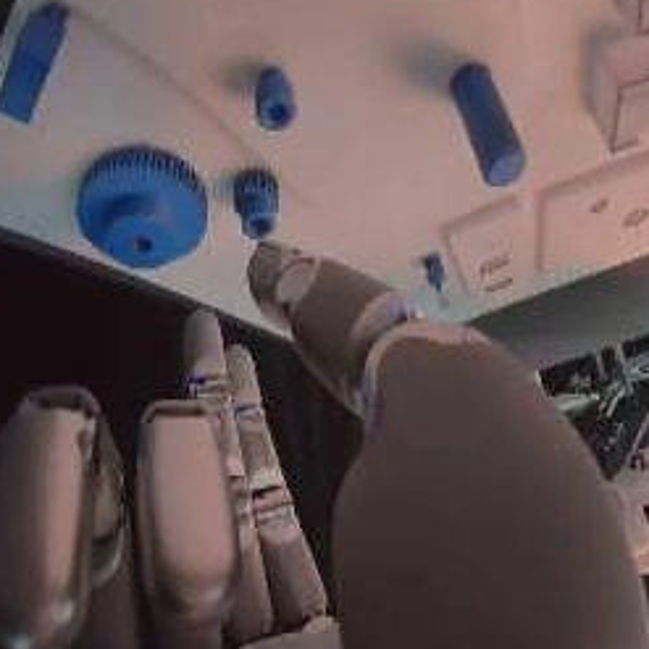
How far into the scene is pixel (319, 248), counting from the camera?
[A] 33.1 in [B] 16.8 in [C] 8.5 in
[C] 8.5 in
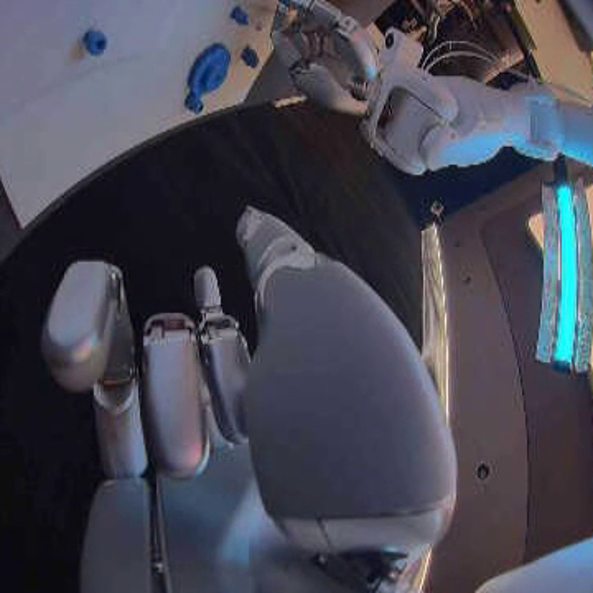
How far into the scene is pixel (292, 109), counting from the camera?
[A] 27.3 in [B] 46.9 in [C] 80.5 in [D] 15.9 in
[B] 46.9 in
